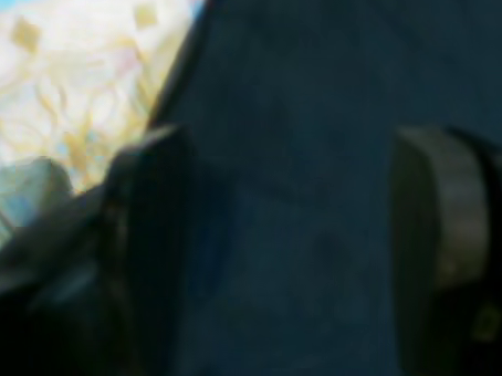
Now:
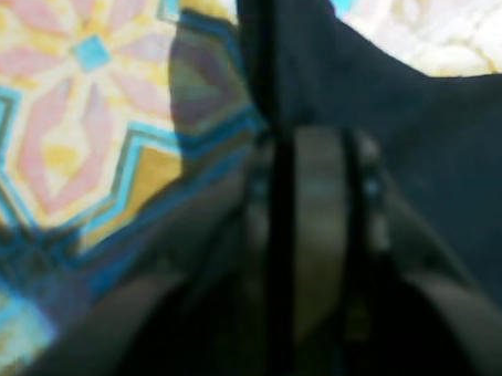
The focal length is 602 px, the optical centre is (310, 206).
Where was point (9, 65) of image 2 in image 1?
out of view
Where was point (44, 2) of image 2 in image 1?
out of view
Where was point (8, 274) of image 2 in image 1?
out of view
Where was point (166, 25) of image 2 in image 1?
out of view
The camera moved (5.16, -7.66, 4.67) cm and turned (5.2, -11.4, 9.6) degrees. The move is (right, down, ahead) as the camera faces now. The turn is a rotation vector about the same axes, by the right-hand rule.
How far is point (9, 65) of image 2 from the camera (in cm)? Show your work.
In image 1: out of view, so can't triangulate
Depth by eye: about 14.8 cm
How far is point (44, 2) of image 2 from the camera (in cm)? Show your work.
In image 1: out of view, so can't triangulate
Depth by eye: about 15.1 cm
